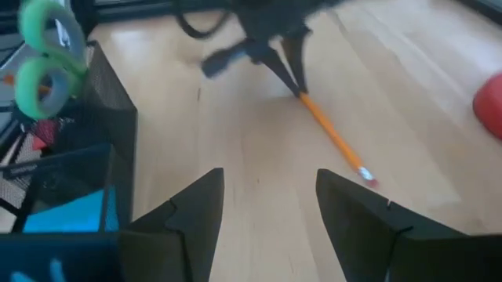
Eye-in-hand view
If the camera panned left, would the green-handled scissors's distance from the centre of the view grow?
No.
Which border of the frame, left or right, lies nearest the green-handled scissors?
Left.
